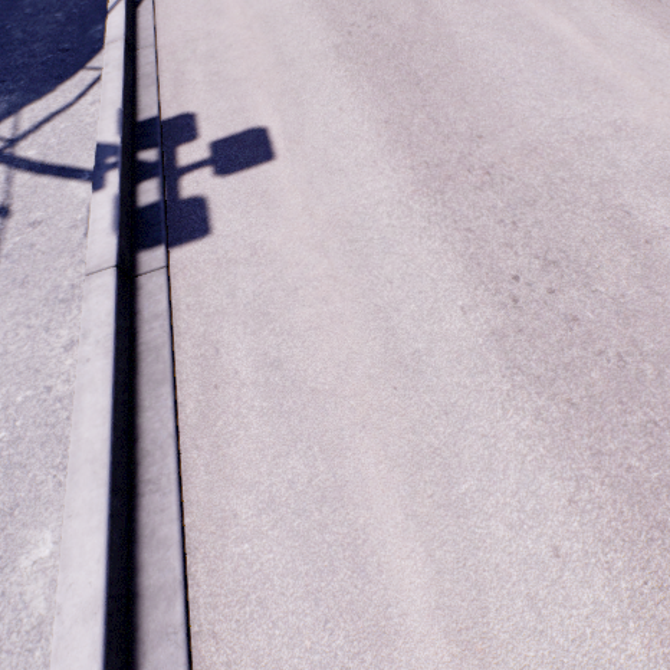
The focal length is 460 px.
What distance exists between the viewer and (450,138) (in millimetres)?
4799

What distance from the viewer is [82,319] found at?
4142 mm

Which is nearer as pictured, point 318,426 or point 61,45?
point 318,426

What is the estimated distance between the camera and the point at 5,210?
6105 mm

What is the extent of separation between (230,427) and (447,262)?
229 centimetres

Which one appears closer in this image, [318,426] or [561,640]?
[561,640]

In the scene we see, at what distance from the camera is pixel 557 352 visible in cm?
339

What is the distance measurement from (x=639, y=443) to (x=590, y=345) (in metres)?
0.73

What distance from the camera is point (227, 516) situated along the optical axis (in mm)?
3298

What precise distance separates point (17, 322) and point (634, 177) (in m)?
6.33

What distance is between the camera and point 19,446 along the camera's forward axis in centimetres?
419

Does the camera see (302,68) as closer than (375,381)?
No

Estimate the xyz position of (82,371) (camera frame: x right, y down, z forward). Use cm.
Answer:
(-208, 29, 384)

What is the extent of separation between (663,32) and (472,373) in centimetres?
483

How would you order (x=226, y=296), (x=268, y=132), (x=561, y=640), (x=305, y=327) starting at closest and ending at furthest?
(x=561, y=640) → (x=305, y=327) → (x=226, y=296) → (x=268, y=132)

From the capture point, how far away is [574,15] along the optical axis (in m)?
5.49

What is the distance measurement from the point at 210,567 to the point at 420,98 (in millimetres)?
5146

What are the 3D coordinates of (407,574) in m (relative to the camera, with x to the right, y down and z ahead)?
(0.45, 1.46, 2.90)

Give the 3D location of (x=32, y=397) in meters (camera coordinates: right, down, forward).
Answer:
(-2.87, 0.58, 4.44)

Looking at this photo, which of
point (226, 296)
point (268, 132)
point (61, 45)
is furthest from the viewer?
point (61, 45)

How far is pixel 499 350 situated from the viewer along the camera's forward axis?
350cm

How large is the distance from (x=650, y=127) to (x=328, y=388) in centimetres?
400

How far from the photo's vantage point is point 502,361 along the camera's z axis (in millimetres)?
3447
